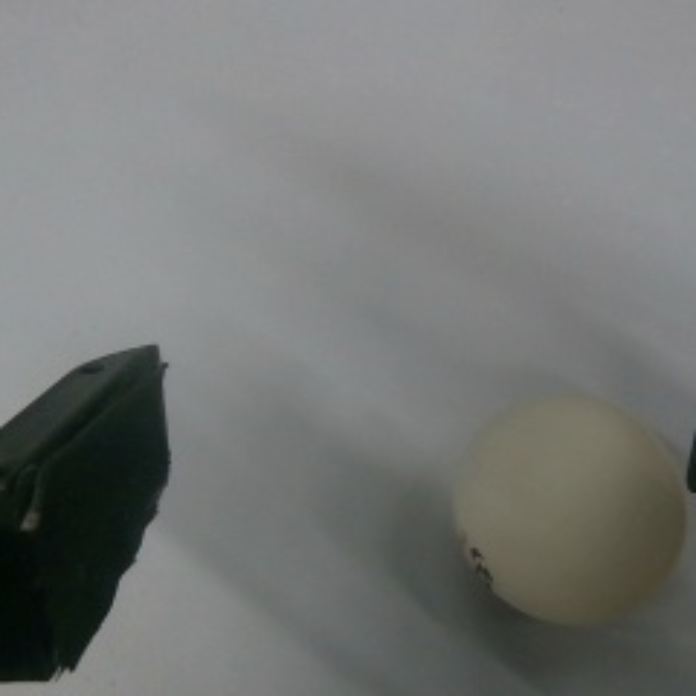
**From this photo, how wide is the cream-white round plastic ball in centimetres?**
3.6

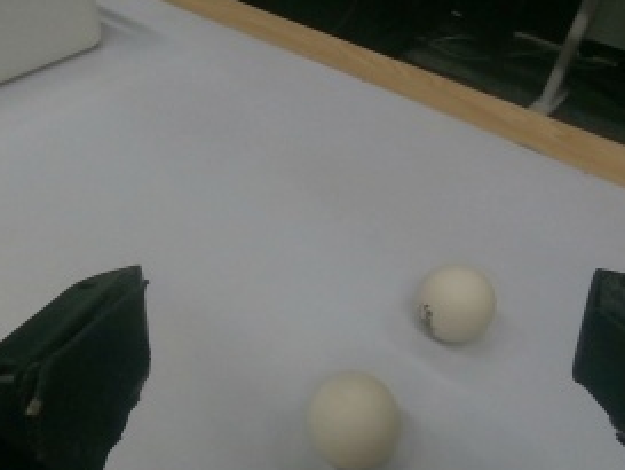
**From this photo, how wide is the cream-white ball at column 353, row 409 in centimetres?**
3.7

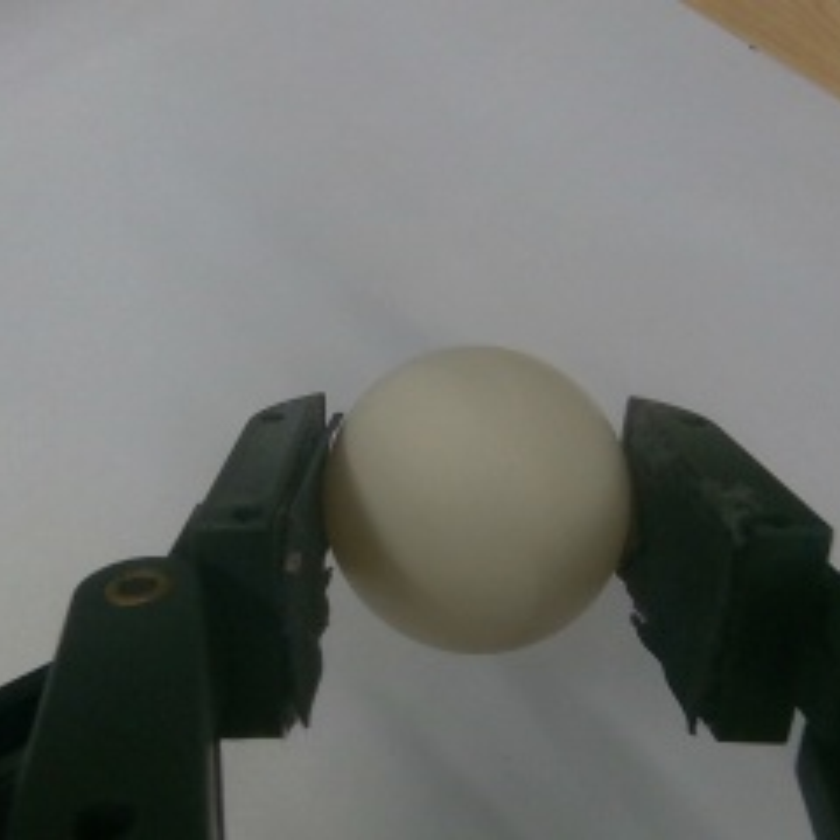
**From this photo, how wide is the ping-pong ball in centimetres?**
3.7

